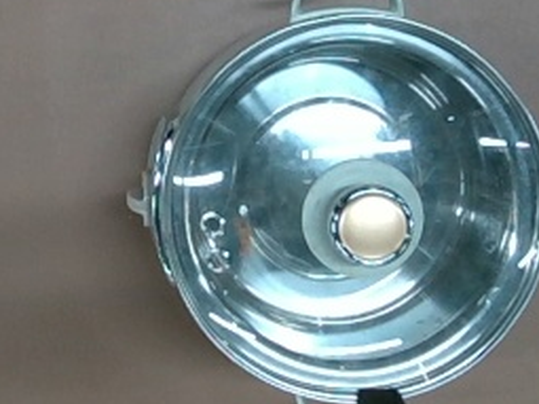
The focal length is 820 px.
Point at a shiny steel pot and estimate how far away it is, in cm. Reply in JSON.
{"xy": [351, 216], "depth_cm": 45.7}
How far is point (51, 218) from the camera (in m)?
0.644
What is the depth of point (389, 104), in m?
0.588
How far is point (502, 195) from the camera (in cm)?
53.0
